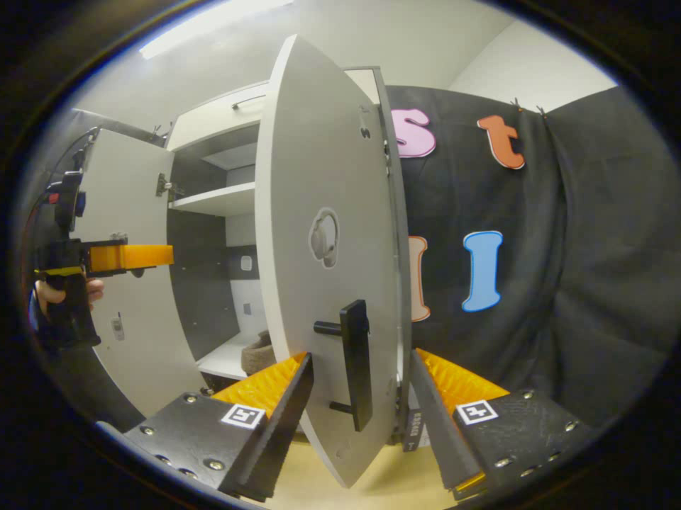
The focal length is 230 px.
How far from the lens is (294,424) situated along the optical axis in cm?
8.0

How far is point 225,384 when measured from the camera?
493mm

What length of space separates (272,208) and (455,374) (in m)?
0.15

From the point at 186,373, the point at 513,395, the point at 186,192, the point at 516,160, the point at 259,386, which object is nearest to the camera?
the point at 513,395

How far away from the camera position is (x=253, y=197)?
0.47 meters

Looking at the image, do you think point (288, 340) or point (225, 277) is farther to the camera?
point (225, 277)

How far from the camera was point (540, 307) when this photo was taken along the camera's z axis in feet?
2.01

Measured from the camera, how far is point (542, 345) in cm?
61.2

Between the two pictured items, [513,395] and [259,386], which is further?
[259,386]

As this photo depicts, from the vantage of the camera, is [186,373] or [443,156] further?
[443,156]

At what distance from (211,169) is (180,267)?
1.110 feet

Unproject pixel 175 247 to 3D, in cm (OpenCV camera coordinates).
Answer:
(-39.6, -2.3, 44.6)

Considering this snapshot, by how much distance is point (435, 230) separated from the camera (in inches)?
26.04

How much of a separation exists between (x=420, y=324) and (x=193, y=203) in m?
0.77

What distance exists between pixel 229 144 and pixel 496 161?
824mm

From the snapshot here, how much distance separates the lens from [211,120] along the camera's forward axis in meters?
0.38

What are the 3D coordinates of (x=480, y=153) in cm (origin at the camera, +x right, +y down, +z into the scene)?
(47.3, -40.5, 61.0)

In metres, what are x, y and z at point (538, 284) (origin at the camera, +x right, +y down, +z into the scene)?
(0.725, 0.120, 0.604)

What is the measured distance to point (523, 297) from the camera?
0.62m

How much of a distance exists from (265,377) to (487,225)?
760 millimetres

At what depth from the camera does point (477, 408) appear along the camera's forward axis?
5.7 cm

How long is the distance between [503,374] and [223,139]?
4.374 ft

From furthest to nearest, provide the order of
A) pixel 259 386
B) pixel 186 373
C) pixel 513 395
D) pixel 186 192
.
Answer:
pixel 186 192 > pixel 186 373 > pixel 259 386 > pixel 513 395
